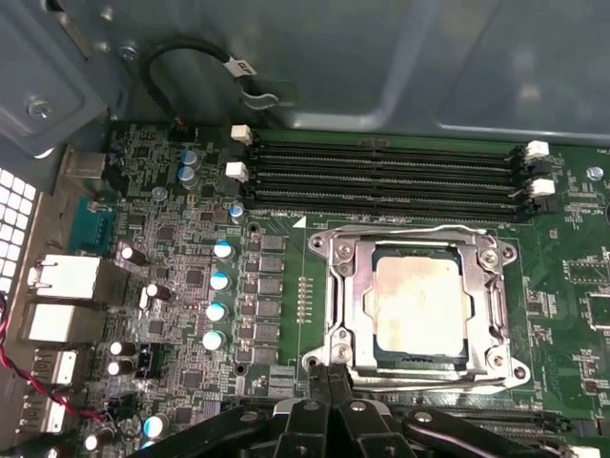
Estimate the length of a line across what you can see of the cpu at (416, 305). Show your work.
True size ~ 4.4 cm
Edge pixels: (413, 354), (420, 256)
Size in pixels = sqrt((420 - 413)**2 + (354 - 256)**2) = 98 px
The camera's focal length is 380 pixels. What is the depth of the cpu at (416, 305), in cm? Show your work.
Distance = focal length * true size / size in pixels = 380 * 4.4 / 98 = 17.1 cm
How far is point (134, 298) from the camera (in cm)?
17.7
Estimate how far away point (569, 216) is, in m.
0.19
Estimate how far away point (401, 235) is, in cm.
18.5
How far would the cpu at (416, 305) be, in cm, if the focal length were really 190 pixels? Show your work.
Distance = focal length * true size / size in pixels = 190 * 4.4 / 98 = 8.5 cm
